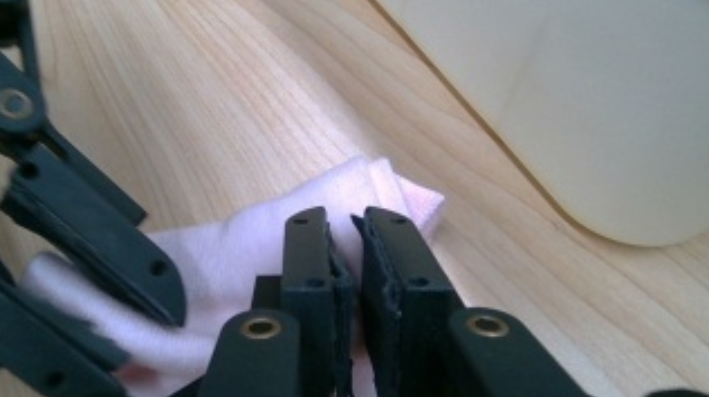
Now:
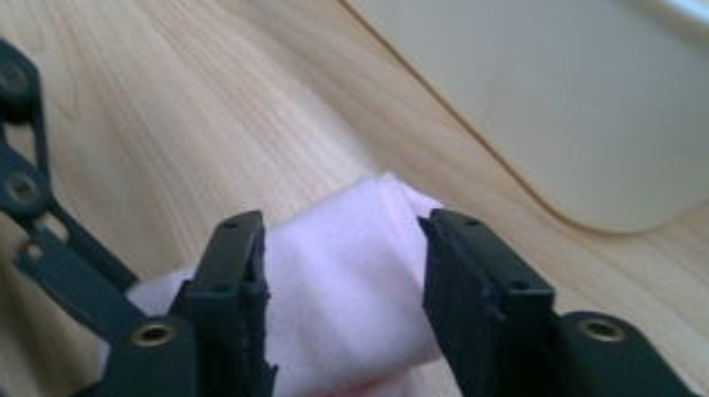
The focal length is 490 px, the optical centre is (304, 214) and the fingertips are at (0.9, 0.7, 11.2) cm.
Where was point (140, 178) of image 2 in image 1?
[120, 151]
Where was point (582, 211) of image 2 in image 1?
[601, 222]
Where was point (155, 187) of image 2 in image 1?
[137, 162]
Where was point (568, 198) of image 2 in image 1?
[587, 207]
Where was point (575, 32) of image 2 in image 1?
[623, 20]
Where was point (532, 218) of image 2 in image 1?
[547, 224]
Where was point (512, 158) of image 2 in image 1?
[530, 158]
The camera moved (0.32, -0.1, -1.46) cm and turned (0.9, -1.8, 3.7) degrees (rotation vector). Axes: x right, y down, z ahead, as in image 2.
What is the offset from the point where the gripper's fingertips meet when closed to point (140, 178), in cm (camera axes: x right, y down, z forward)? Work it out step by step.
Same point in image 1: (120, 151)
Lens distortion: small
Without the rotation = (120, 151) rotated by (-0.9, 1.8, -3.7) degrees = (134, 171)
Parallax in y = 171 − 178 = -7 px, too small to triangulate
Depth by eye ≈ 17.1 cm
Right of the camera = (x − centre x) × depth / focal length = (140 − 304) × 17.1 / 490 = -5.7 cm
Down from the camera = (y − centre y) × depth / focal length = (178 − 214) × 17.1 / 490 = -1.3 cm
Offset = (right, down, depth) − fingertips = (-5.7, -1.3, 17.1) − (0.9, 0.7, 11.2) = (-6.6, -2.0, 5.9) cm
If I closed now, would that point be between the fingertips? no
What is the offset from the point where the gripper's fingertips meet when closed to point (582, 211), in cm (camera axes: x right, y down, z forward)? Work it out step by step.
Same point in image 1: (601, 222)
Lens distortion: small
Without the rotation = (601, 222) rotated by (-0.9, 1.8, -3.7) degrees = (623, 210)
Parallax in x = 623 − 582 = 41 px
Pixels from centre = 623 − 304 = 319 px
Depth = (focal length × move right − pixels from centre × move ahead) / parallax = (490 × 0.32 − 319 × (-1.46)) / 41 = (156.8 − (-465.74)) / 41 = 622.54 / 41 = 15.2 cm
Right of the camera = (x − centre x) × depth / focal length = (582 − 304) × 15.2 / 490 = 8.6 cm
Down from the camera = (y − centre y) × depth / focal length = (211 − 214) × 15.2 / 490 = -0.1 cm
Offset = (right, down, depth) − fingertips = (8.6, -0.1, 15.2) − (0.9, 0.7, 11.2) = (7.7, -0.8, 4.0) cm
If I closed now, would that point be between the fingertips? no
